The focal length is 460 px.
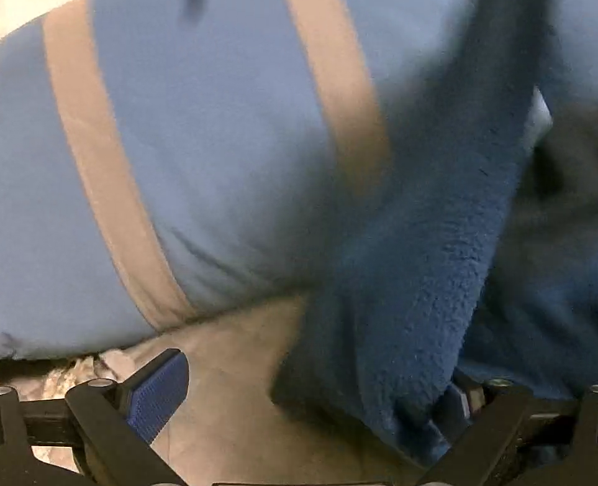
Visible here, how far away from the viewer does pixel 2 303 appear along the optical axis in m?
0.32

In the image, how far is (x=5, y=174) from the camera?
0.31 m

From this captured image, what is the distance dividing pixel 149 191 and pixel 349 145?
15.3 cm

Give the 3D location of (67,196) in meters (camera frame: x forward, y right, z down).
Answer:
(0.319, -0.176, -0.036)

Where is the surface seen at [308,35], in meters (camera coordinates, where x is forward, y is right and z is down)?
(0.327, 0.007, -0.158)

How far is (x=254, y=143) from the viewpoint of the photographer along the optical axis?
0.33m

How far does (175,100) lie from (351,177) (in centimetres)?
14.4

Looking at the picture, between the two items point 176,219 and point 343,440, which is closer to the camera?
point 343,440

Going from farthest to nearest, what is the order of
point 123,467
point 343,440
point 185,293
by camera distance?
1. point 185,293
2. point 343,440
3. point 123,467

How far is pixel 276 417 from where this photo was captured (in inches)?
10.72

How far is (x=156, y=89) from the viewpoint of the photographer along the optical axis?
318 millimetres

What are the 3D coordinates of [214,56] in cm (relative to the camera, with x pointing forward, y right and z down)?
(32.0, -6.3, -13.9)

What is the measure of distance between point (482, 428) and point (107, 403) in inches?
2.98

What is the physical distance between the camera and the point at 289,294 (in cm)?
37.6

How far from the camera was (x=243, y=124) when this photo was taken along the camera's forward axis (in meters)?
0.33

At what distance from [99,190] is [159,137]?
0.06 metres

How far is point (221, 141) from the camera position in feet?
1.08

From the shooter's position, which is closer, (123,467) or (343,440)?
(123,467)

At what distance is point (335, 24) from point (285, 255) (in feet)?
0.61

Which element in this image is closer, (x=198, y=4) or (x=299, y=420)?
(x=299, y=420)

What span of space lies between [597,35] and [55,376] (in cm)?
56.8

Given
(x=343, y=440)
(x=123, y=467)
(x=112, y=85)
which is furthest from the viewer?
(x=112, y=85)

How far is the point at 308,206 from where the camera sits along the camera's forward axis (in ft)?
1.15
